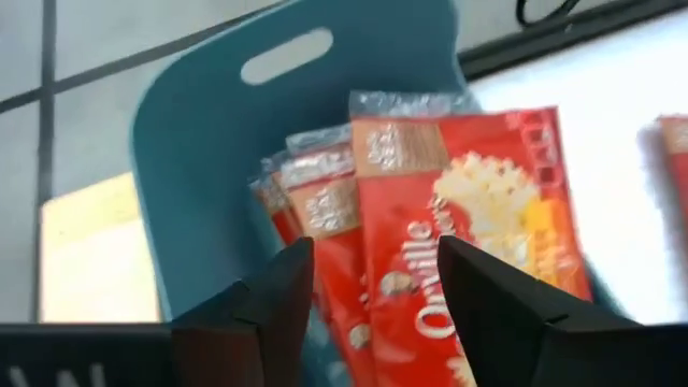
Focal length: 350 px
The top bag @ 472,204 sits 159 mm from the camera.
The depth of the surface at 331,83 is 231 mm.
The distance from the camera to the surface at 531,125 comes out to 177 mm.
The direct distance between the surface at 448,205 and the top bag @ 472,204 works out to 11 mm.
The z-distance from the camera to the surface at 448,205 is 159 mm.
